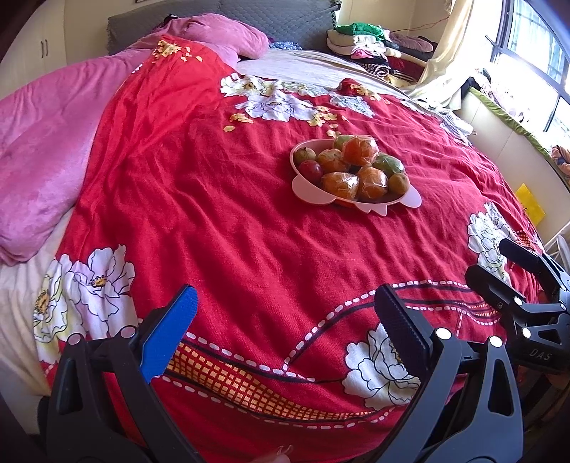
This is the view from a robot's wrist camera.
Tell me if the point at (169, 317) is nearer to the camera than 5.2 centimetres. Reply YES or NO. NO
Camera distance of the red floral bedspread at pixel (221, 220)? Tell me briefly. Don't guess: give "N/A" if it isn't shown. Its depth is about 19.7 centimetres.
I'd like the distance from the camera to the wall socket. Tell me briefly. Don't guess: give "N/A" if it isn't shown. N/A
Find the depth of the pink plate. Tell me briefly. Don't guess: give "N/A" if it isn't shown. Roughly 22.0 centimetres.
